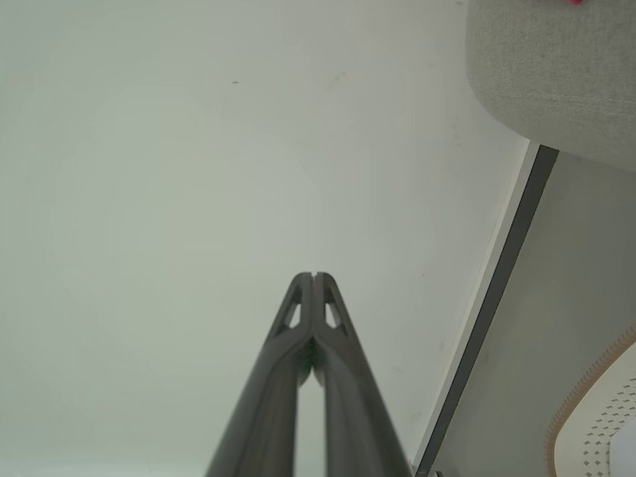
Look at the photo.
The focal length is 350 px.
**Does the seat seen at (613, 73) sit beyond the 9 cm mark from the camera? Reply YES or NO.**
YES.

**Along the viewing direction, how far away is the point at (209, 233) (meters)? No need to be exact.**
0.66 m.

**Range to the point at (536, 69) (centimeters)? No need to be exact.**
24 cm.

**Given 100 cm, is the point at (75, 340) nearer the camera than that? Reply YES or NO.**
YES.

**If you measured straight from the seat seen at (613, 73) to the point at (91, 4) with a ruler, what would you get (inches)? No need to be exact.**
26 in.

